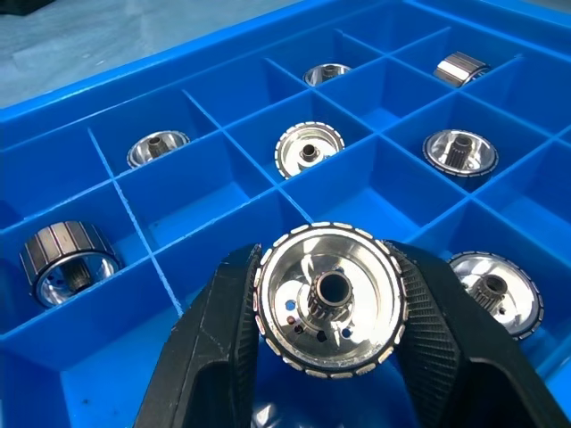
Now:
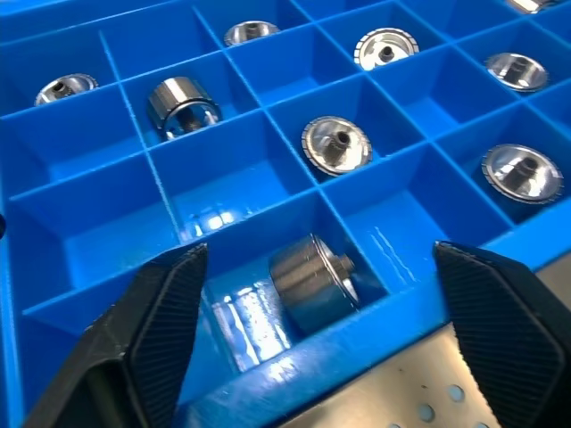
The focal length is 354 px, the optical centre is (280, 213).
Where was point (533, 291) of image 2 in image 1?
on the gripper
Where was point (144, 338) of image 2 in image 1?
on the gripper
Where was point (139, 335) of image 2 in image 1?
on the gripper
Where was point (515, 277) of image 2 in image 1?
on the gripper
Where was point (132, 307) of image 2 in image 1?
on the gripper
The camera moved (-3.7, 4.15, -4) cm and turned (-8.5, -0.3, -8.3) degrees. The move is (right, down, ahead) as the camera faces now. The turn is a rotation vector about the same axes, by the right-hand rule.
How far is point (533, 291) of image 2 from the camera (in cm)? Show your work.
Match in image 1: it moves with the camera, so can't triangulate
Depth by eye ≈ 7.0 cm
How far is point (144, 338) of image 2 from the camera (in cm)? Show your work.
Match in image 1: it moves with the camera, so can't triangulate
Depth by eye ≈ 6.3 cm
